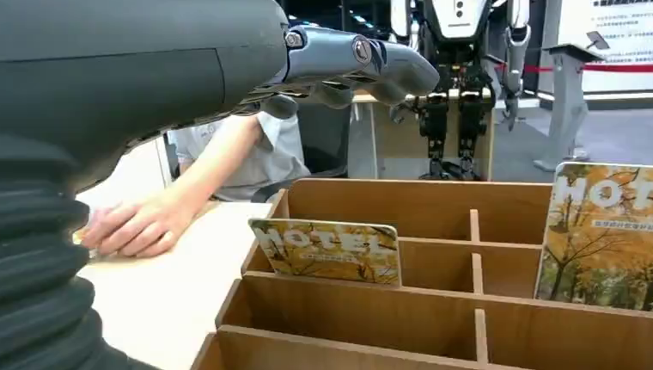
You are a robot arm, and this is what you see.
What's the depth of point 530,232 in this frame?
The camera sees point 530,232 at a depth of 16.2 centimeters.
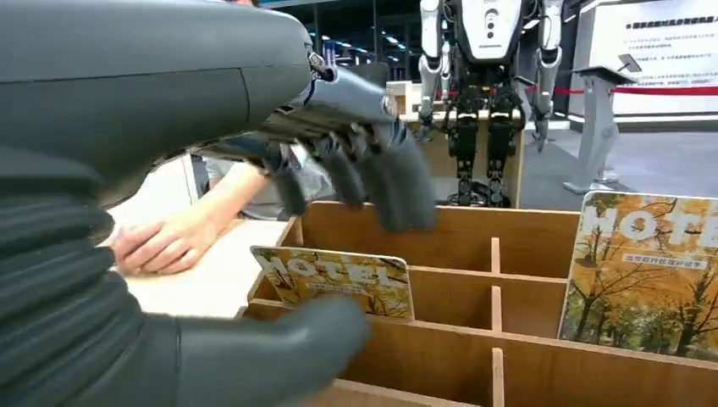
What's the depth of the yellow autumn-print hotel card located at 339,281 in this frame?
The camera sees the yellow autumn-print hotel card located at 339,281 at a depth of 12.2 centimeters.
